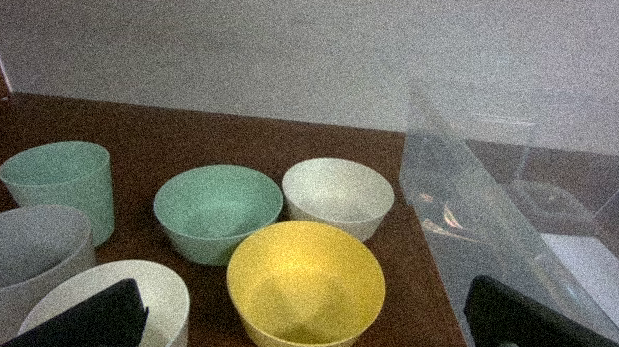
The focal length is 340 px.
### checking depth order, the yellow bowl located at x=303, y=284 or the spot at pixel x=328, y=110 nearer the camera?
The yellow bowl located at x=303, y=284 sits closer.

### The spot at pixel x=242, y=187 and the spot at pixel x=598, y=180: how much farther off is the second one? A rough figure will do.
Looks like 7 centimetres.

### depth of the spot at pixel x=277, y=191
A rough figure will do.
About 34 centimetres from the camera.

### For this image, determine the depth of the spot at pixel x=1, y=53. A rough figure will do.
It's roughly 58 centimetres from the lens.

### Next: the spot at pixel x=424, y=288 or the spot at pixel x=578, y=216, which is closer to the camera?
The closer one is the spot at pixel x=424, y=288.

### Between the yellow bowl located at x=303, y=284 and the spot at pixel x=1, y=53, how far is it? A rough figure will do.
My estimate is 67 centimetres.

